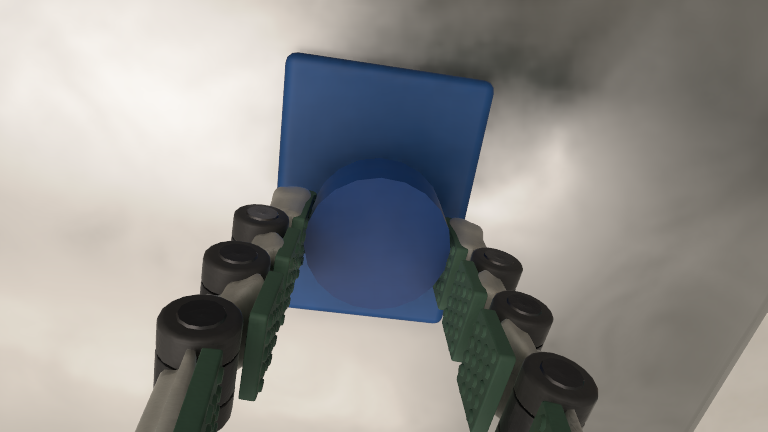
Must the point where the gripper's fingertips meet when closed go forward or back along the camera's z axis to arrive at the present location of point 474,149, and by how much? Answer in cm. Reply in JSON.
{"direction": "forward", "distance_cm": 2.4}

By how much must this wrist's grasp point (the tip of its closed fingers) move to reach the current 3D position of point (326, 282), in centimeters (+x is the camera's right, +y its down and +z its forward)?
(-1.5, 0.7, 0.2)

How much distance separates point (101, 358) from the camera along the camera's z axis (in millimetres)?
215

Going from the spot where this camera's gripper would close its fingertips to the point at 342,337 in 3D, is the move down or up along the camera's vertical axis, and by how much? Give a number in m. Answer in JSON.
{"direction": "down", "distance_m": 0.040}

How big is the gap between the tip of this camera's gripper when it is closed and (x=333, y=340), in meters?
0.079

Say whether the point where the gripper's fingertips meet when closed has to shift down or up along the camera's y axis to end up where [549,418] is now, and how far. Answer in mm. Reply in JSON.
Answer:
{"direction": "down", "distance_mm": 22}

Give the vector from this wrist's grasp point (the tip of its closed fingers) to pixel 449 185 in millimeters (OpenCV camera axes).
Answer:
(27, -25, 29)

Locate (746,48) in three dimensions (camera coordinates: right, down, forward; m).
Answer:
(0.126, -0.058, 0.170)

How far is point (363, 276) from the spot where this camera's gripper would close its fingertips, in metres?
0.006

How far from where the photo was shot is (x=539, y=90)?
0.570 ft

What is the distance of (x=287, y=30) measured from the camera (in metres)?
0.164

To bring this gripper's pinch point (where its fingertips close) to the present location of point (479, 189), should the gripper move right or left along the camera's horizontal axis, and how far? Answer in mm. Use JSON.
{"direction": "right", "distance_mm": 40}

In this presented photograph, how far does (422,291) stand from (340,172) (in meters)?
0.045

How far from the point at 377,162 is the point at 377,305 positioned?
4.5cm

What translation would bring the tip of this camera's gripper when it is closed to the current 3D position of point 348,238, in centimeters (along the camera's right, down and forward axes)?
(-0.8, -0.7, -0.3)

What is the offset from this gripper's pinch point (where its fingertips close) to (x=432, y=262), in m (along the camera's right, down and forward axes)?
(0.018, 0.001, 0.000)

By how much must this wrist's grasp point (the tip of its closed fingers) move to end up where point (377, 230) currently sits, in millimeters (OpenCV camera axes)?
(1, -9, -4)

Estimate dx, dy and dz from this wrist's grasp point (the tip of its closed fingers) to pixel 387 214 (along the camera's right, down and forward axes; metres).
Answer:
(0.004, -0.014, -0.006)

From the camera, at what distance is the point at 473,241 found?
148mm

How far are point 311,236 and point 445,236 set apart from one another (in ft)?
0.131
